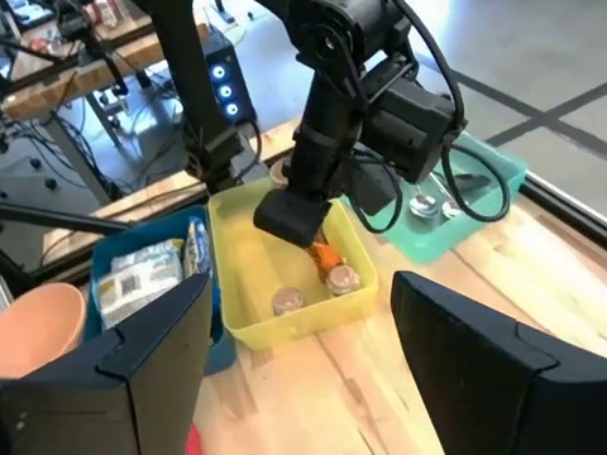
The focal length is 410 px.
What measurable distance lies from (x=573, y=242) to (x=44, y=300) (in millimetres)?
712

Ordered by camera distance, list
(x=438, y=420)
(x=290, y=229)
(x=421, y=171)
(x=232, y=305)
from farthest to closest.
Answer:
(x=232, y=305) > (x=290, y=229) > (x=421, y=171) > (x=438, y=420)

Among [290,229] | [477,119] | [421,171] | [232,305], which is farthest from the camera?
[477,119]

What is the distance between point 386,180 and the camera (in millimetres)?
411

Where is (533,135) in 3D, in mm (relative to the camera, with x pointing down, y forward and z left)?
(-417, 1935, -1038)

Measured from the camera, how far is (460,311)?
0.086 meters

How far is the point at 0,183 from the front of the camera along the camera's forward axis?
2661 millimetres

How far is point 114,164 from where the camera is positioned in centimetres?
250.4

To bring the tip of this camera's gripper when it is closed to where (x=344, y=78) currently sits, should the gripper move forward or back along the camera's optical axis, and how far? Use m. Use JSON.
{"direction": "forward", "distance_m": 0.208}

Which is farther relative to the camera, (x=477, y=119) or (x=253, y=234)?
(x=477, y=119)

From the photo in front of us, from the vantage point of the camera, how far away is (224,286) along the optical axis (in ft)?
1.740

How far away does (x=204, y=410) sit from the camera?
47.3cm

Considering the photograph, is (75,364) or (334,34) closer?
(75,364)

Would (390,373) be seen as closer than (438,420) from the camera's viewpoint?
No

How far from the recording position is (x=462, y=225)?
0.538 m

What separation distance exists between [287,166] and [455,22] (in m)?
2.991

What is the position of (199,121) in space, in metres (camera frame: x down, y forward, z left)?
(-0.146, 0.557, 0.144)

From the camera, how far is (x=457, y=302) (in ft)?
0.296

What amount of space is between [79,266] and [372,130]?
0.567 metres

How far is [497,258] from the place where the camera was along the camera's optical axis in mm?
537

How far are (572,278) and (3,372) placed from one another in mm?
713

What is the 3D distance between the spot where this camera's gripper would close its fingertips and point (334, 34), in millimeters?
246

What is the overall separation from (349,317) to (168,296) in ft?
1.428

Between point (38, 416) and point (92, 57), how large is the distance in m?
1.700

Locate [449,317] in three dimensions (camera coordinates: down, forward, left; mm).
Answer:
(19, 87, -30)

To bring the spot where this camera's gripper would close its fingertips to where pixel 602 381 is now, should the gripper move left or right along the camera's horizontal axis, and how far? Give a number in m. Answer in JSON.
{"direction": "right", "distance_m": 0.038}

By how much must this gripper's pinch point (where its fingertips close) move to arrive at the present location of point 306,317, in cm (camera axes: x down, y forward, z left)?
(8.7, 36.8, -0.1)
